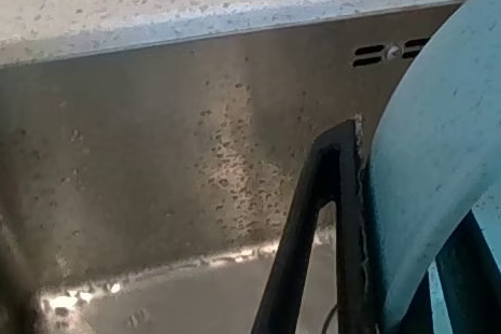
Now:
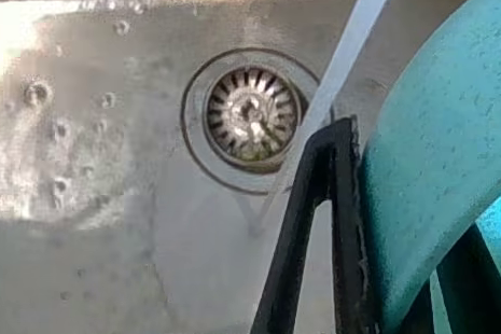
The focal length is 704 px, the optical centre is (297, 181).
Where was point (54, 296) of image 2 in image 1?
out of view
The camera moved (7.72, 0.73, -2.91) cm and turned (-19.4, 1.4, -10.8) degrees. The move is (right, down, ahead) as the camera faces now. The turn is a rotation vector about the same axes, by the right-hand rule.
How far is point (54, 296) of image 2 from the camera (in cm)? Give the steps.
In image 1: out of view, so can't triangulate
Depth ≈ 43.6 cm
